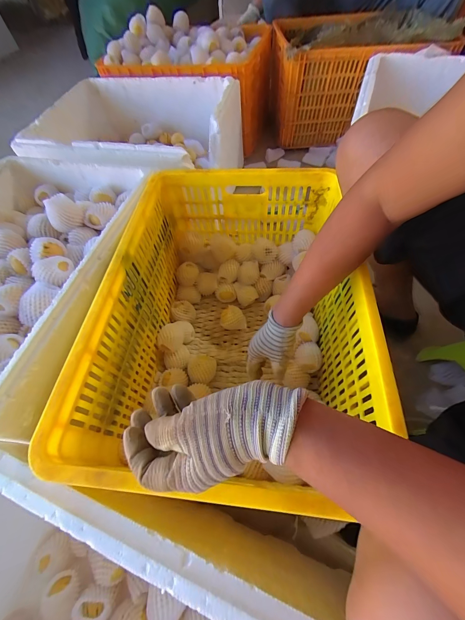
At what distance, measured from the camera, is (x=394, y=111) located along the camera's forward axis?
377mm

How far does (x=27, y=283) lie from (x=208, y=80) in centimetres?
84.3

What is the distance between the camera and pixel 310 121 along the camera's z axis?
3.499 feet

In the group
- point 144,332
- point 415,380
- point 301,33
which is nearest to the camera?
point 144,332

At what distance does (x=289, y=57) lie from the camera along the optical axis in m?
0.897

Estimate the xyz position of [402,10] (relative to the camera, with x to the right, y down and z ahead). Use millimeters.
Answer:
(746, -1312, 1138)

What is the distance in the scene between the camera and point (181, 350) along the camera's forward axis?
62.9 cm

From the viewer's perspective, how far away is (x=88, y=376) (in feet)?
1.218

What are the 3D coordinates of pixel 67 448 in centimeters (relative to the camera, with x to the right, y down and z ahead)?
(-20.8, 17.4, 32.8)

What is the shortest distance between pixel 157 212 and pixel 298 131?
2.814ft

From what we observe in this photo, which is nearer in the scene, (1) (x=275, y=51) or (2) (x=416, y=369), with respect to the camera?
(2) (x=416, y=369)

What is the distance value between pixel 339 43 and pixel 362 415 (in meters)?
1.208

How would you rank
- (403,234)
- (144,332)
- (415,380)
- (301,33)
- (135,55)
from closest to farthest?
1. (403,234)
2. (144,332)
3. (415,380)
4. (135,55)
5. (301,33)

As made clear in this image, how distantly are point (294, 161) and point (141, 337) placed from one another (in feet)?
3.269

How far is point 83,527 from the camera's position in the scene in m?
0.265

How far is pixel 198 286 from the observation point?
2.373 ft

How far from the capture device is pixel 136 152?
2.179ft

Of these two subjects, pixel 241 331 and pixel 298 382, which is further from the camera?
pixel 241 331

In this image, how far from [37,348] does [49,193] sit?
0.494 meters

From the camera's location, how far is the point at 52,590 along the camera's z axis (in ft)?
1.303

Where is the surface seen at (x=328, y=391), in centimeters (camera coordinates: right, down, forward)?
(18.8, 16.0, 51.0)

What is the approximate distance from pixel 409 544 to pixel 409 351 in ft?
2.042
